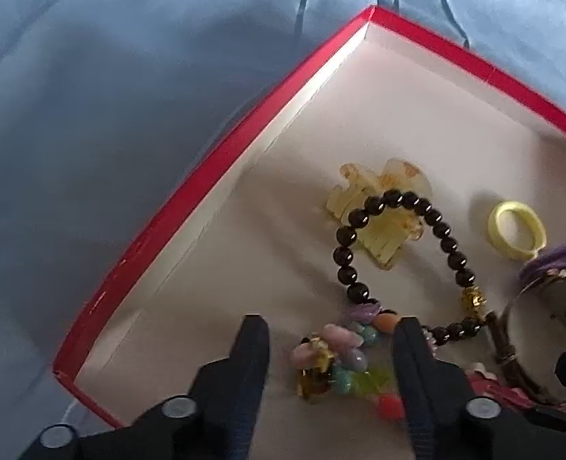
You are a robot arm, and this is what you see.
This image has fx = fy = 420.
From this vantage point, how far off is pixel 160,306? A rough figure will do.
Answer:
About 0.14 m.
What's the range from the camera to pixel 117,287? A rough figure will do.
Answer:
The camera is 0.12 m from pixel 117,287.
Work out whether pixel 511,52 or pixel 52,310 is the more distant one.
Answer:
Pixel 511,52 is the farther one.
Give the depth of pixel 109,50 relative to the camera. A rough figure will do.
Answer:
That's 0.24 m.
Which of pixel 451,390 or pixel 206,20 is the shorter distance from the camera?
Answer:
Pixel 451,390 sits closer.
